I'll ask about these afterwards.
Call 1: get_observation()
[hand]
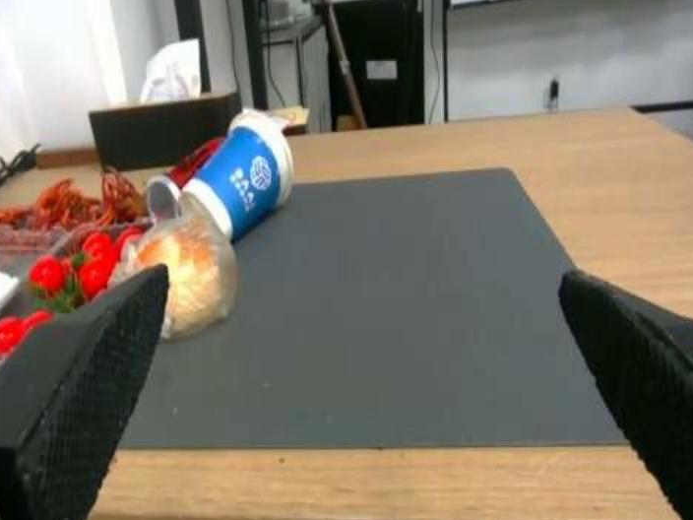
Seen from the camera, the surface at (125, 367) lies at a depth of 9 cm.
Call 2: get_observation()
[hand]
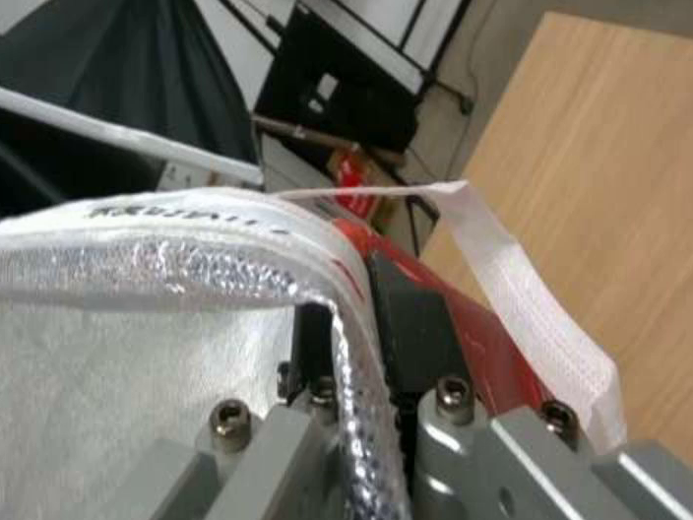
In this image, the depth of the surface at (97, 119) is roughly 99 cm.
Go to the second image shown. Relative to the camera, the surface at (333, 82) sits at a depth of 256 cm.
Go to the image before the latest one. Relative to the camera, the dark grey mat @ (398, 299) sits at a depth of 36 cm.
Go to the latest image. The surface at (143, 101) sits 105 cm from the camera.
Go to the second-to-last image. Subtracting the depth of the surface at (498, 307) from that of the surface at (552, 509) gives -13 cm.
